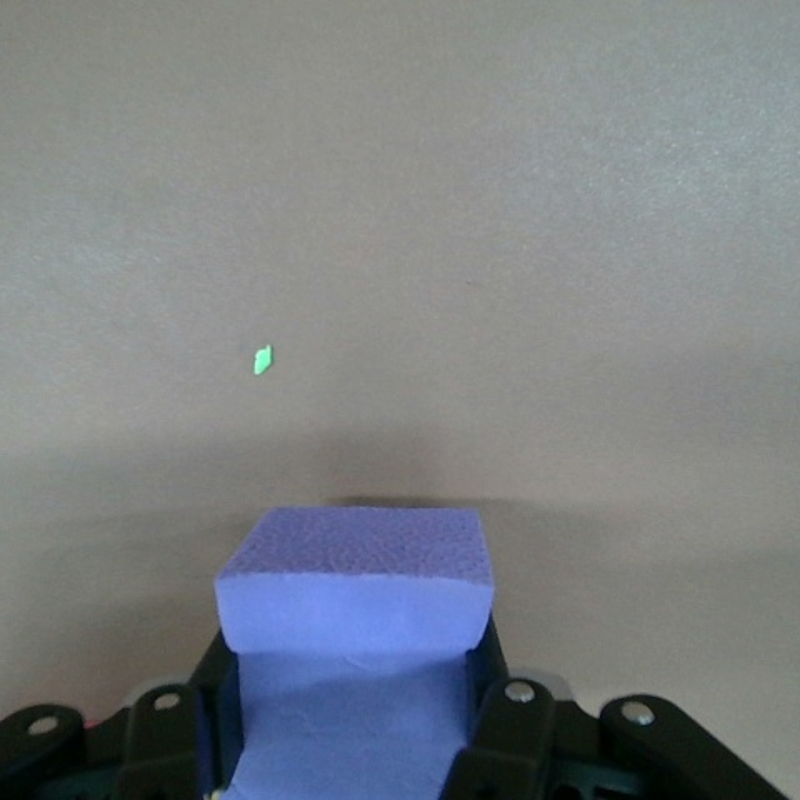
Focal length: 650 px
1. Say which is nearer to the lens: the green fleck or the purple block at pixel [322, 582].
purple block
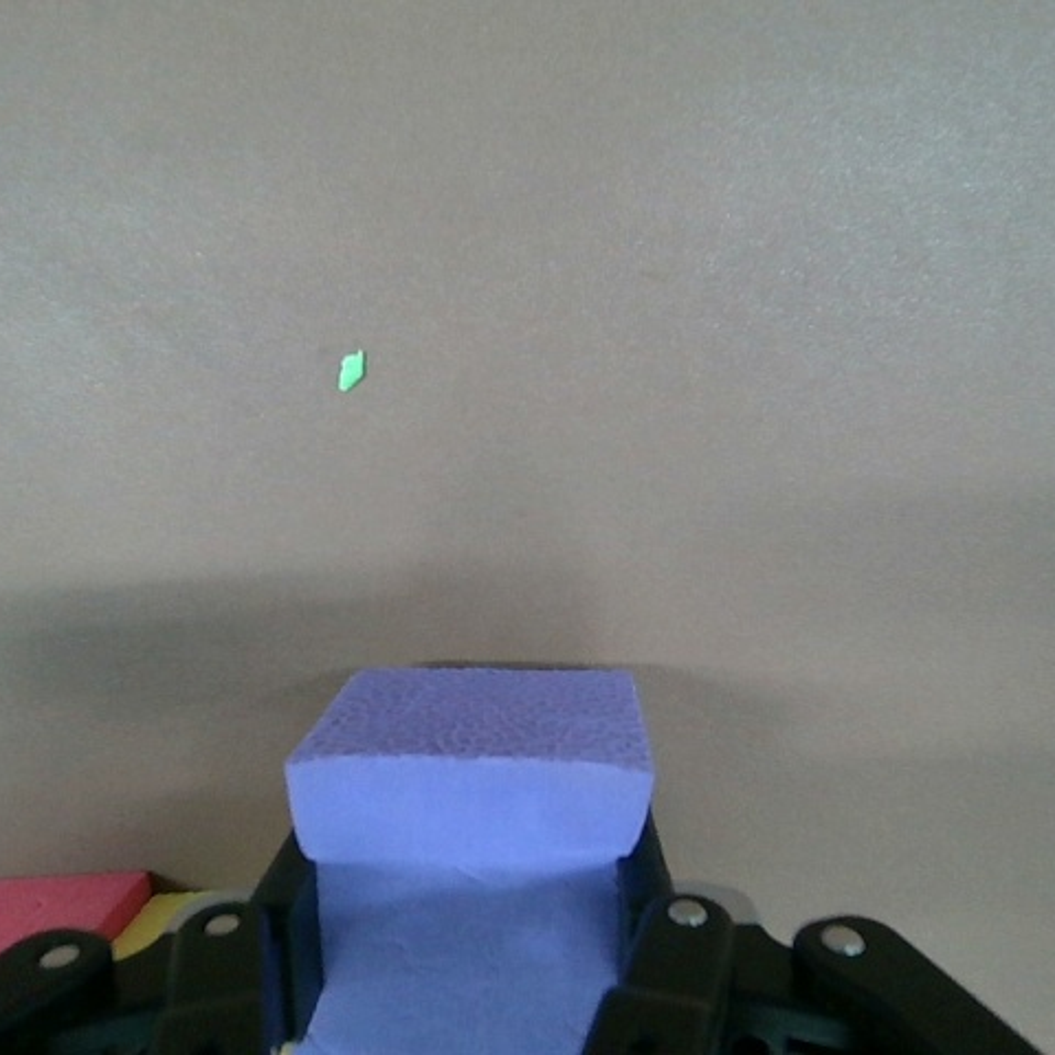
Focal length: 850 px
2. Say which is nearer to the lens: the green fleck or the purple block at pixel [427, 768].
purple block
